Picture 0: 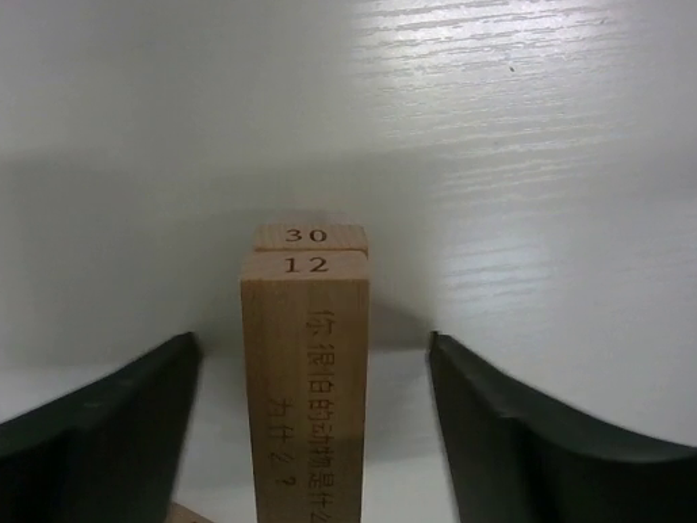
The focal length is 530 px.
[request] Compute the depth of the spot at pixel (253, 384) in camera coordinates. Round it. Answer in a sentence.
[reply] Relative to the camera, the spot at pixel (253, 384) sits at a depth of 11 cm.
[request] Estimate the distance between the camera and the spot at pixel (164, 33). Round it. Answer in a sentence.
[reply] Looking through the camera, the spot at pixel (164, 33) is about 12 cm away.
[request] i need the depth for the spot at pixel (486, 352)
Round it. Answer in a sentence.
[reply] From the lens, the spot at pixel (486, 352) is about 16 cm away.
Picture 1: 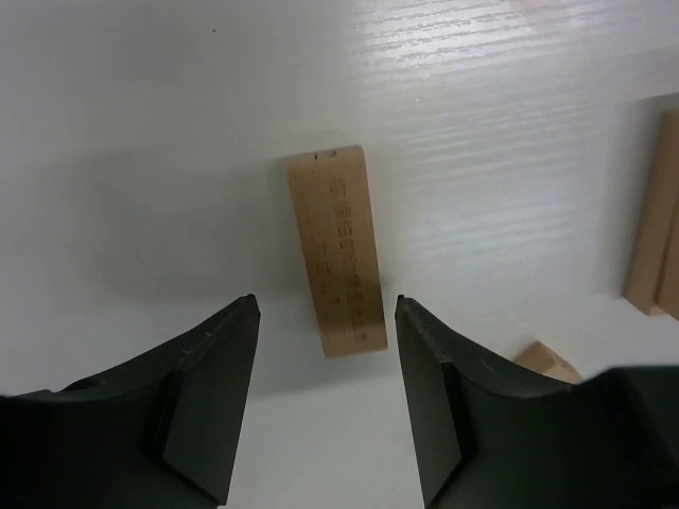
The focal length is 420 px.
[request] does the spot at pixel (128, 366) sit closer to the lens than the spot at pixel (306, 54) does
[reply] Yes
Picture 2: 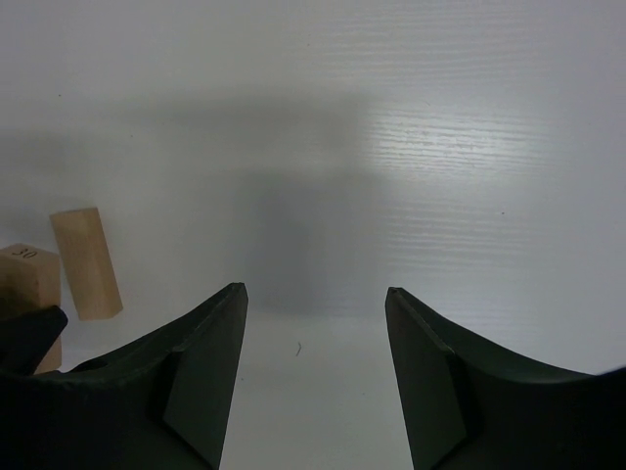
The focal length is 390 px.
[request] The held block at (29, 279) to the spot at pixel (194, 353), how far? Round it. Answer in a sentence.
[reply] Between the held block at (29, 279) and the spot at pixel (194, 353), the distance is 16 cm.
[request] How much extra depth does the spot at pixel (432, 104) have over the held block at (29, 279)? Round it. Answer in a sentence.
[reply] Relative to the camera, the spot at pixel (432, 104) is deeper than the held block at (29, 279) by 3 cm.
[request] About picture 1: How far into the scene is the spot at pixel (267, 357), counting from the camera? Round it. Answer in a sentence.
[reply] The estimated depth of the spot at pixel (267, 357) from the camera is 17 cm.
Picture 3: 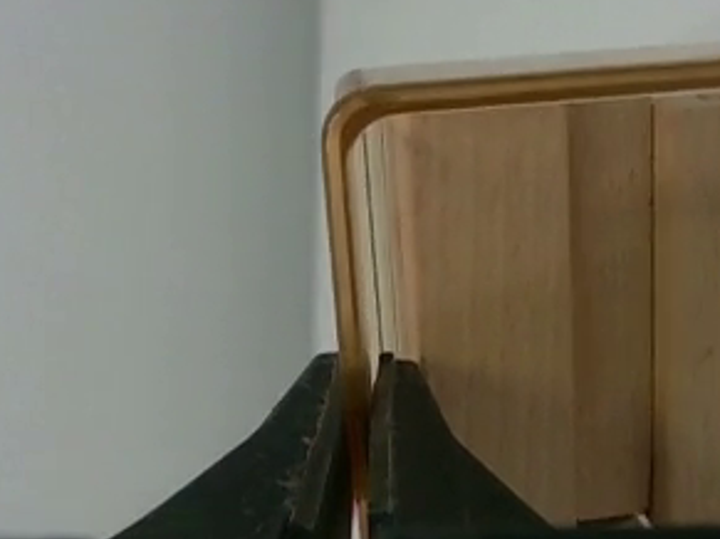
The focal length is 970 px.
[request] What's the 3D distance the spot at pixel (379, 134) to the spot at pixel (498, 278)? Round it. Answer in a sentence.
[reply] Between the spot at pixel (379, 134) and the spot at pixel (498, 278), the distance is 3 cm.
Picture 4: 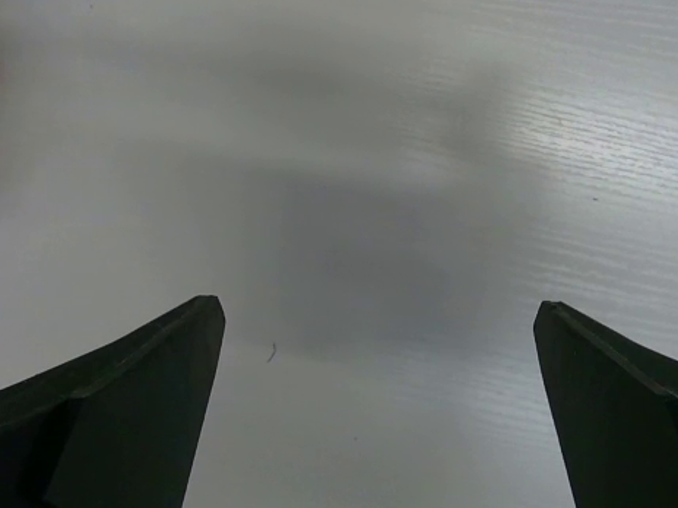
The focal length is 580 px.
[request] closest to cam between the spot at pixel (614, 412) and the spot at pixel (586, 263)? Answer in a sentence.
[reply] Of the two, the spot at pixel (614, 412) and the spot at pixel (586, 263), the one nearest the camera is the spot at pixel (614, 412).
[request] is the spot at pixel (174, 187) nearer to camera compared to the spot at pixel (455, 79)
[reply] No
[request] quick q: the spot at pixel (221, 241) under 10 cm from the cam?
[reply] No
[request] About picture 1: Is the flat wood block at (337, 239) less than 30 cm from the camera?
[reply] Yes
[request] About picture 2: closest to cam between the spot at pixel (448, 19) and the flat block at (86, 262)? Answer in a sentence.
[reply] In the comparison between the spot at pixel (448, 19) and the flat block at (86, 262), the closer to the camera is the spot at pixel (448, 19).
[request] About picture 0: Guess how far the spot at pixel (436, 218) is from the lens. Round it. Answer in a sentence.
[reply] The distance from the camera to the spot at pixel (436, 218) is 14 cm.
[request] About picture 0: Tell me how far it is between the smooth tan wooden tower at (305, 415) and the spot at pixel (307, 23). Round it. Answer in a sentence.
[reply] As the crow flies, the smooth tan wooden tower at (305, 415) to the spot at pixel (307, 23) is 9 cm.
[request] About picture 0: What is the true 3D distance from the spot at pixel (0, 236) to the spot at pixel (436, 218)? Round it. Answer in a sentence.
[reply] The distance from the spot at pixel (0, 236) to the spot at pixel (436, 218) is 11 cm.
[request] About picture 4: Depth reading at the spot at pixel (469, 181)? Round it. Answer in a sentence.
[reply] From the lens, the spot at pixel (469, 181) is about 24 cm away.
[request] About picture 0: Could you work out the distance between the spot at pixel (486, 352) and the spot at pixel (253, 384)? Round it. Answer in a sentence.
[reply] In the real scene, the spot at pixel (486, 352) and the spot at pixel (253, 384) are separated by 8 cm, point to point.
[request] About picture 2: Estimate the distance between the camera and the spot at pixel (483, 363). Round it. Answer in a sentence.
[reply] From the lens, the spot at pixel (483, 363) is about 7 cm away.
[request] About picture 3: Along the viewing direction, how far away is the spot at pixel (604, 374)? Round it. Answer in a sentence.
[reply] Measured from the camera, the spot at pixel (604, 374) is 15 cm away.
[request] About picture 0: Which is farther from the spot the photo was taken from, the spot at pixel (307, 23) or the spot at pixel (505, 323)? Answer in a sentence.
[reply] Between the spot at pixel (307, 23) and the spot at pixel (505, 323), the one lying at greater depth is the spot at pixel (505, 323).
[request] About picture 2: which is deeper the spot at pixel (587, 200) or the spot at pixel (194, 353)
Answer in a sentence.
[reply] Between the spot at pixel (587, 200) and the spot at pixel (194, 353), the one lying at greater depth is the spot at pixel (587, 200).
